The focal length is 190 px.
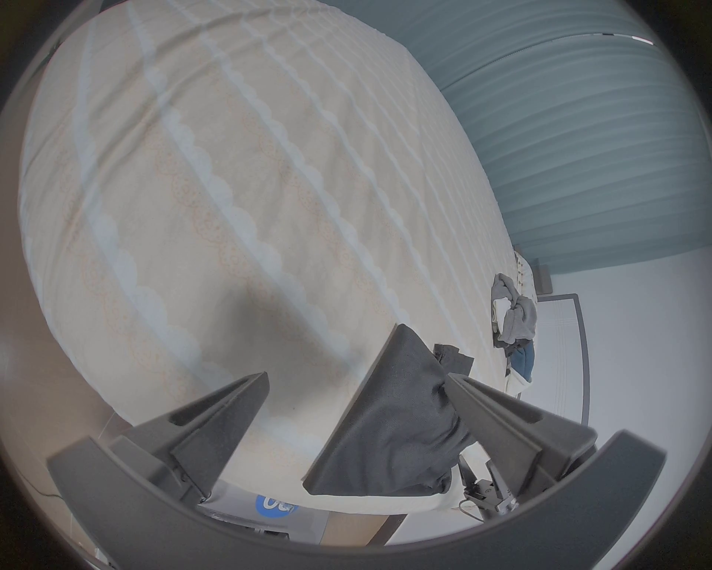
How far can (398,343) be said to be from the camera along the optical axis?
0.187 metres

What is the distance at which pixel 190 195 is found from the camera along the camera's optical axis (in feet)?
0.309

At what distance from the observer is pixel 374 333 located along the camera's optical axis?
0.182 metres

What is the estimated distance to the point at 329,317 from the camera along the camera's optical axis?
0.153 metres

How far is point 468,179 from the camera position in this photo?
1.743 ft

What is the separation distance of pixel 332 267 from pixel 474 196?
62.5 cm

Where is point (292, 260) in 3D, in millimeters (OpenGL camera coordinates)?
(-46, 18, -138)

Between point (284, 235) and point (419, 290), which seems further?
point (419, 290)

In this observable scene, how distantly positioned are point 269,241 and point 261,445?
0.146 metres

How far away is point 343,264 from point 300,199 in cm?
6.6

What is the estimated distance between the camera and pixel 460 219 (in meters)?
0.388

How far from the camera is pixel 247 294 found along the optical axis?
11.4 centimetres

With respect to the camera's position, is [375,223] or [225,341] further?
[375,223]

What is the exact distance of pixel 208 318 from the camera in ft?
0.315

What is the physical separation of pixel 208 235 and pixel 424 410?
0.267 metres

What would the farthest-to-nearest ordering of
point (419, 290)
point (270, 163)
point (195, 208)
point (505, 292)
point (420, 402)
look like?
point (505, 292), point (419, 290), point (420, 402), point (270, 163), point (195, 208)

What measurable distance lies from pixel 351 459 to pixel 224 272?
0.186 metres

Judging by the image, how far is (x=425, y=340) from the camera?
238mm

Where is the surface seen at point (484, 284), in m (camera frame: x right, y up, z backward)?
(0.339, 0.002, -0.446)

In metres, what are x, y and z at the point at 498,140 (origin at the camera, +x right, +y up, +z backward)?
(0.971, 0.981, -0.909)

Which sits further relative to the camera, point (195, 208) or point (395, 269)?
point (395, 269)

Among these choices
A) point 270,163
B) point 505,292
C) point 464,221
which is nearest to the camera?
point 270,163

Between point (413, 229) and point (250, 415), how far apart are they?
10.09 inches
